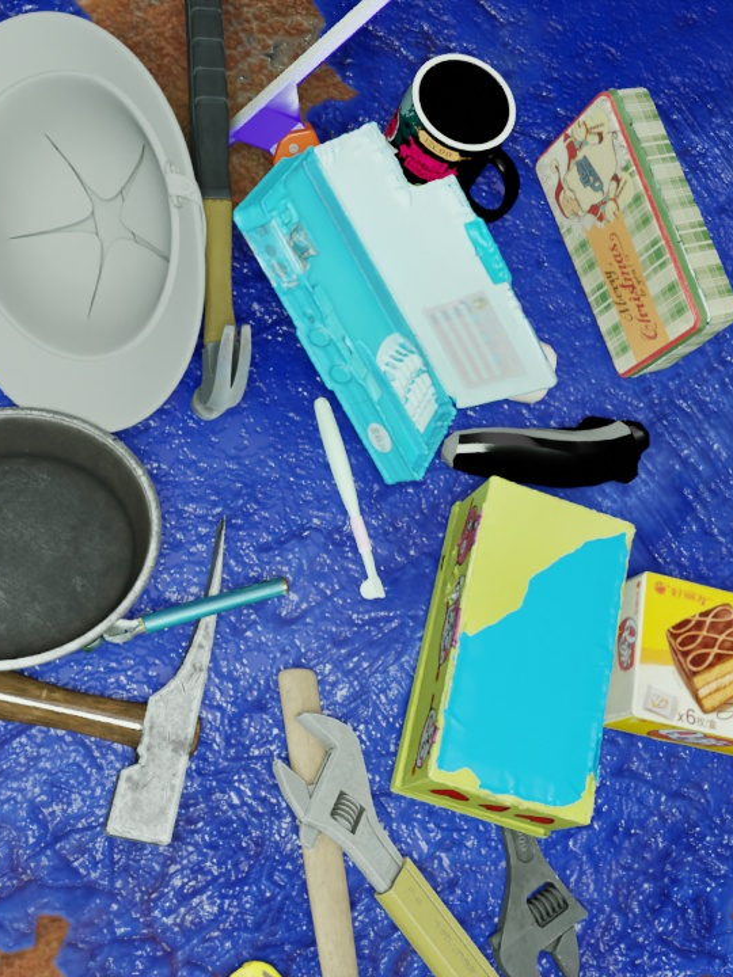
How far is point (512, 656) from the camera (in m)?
0.818
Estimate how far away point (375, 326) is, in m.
0.790
